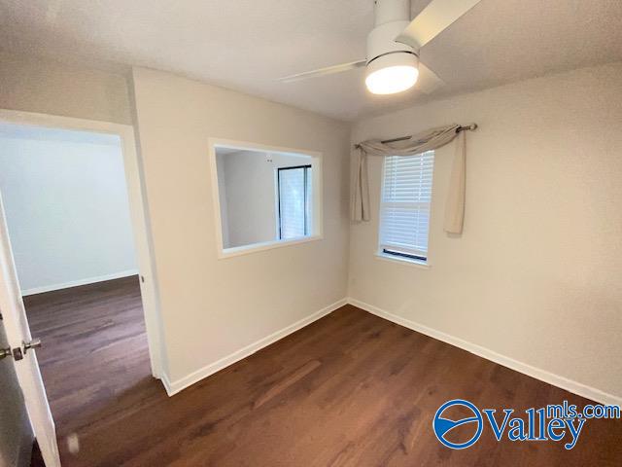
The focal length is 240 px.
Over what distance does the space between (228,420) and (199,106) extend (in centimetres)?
227

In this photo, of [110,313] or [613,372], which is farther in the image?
[110,313]

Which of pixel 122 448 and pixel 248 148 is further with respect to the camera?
pixel 248 148

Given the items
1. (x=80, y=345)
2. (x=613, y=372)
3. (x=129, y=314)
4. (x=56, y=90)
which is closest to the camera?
(x=56, y=90)

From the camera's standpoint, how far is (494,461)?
4.72 feet

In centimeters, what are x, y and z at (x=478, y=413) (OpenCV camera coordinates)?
(120, 128, 175)

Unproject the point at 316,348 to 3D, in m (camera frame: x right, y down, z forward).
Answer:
(0.05, 1.17, 2.48)

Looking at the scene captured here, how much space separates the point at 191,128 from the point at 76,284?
14.1 ft

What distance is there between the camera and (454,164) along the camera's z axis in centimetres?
225

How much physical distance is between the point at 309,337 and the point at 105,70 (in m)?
2.80

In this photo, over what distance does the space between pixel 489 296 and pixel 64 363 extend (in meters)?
3.99

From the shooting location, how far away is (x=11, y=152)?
358 cm

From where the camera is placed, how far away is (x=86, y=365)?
89.1 inches

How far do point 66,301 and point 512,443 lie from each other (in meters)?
5.32

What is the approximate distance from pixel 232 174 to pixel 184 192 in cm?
340

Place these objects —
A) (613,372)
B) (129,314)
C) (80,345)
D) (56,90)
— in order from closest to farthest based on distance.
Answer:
(56,90) → (613,372) → (80,345) → (129,314)

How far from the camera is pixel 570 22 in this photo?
119 centimetres

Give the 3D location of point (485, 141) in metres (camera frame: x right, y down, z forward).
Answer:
(1.50, -0.79, 2.10)

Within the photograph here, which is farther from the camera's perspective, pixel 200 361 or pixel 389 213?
pixel 389 213

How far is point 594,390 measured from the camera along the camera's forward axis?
183cm

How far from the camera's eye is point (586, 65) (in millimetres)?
1619

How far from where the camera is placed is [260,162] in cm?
438

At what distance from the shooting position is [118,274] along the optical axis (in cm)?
465
